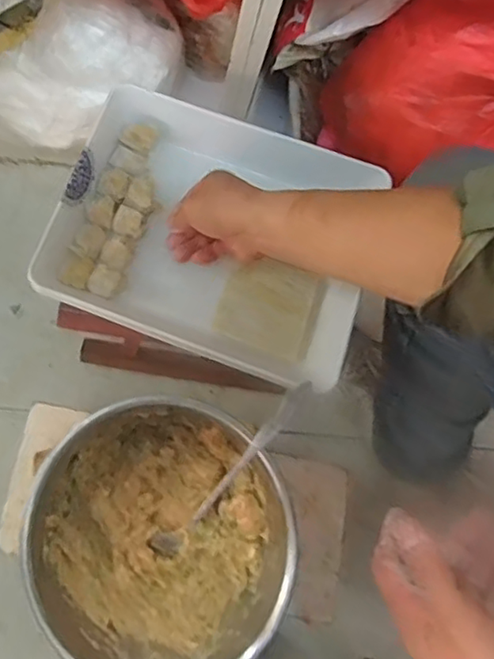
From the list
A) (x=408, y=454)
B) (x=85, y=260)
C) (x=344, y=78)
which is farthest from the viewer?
(x=408, y=454)

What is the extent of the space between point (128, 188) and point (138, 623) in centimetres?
38.9

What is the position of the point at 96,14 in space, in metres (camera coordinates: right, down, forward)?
(-0.186, -0.391, 0.683)

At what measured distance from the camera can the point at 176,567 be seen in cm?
48.4

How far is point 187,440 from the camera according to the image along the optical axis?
0.496m

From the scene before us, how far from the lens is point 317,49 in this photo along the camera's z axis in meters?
0.747

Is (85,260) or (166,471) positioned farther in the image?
(85,260)

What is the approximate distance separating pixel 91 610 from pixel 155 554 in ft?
0.195

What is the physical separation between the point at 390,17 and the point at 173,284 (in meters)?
0.387

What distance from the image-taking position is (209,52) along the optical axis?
80.5 cm

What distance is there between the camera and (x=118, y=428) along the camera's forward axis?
0.502 meters

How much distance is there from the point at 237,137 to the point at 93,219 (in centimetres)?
17.9

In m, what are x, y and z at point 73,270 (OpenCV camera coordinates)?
(-0.178, -0.061, 0.596)

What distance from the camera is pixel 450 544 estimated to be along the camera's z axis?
454mm

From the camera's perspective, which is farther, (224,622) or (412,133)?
(412,133)

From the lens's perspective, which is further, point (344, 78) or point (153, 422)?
point (344, 78)

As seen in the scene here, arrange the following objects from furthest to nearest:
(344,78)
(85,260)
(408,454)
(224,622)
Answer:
(408,454), (344,78), (85,260), (224,622)

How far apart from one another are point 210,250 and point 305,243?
18.3 cm

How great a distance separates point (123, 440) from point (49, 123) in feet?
1.530

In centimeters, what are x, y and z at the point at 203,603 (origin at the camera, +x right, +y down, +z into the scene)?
(-3.7, 20.2, 49.6)

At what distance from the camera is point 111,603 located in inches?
18.84

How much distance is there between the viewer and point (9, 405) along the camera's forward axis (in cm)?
86.7

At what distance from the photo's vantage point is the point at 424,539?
39.7cm
